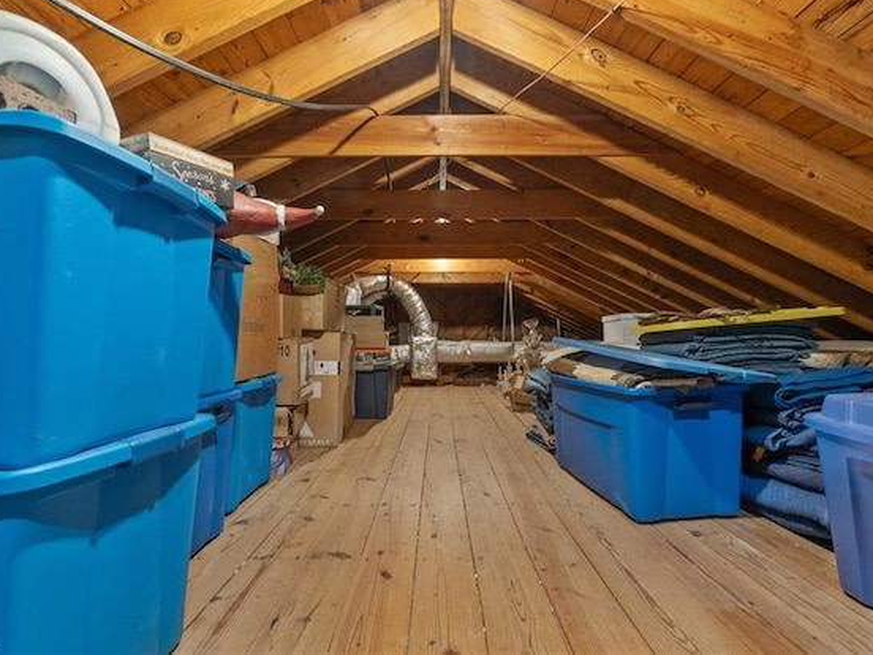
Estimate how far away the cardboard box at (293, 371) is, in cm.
239.3
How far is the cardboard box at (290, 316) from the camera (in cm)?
256.9
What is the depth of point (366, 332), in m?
3.943
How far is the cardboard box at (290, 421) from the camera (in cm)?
231.1
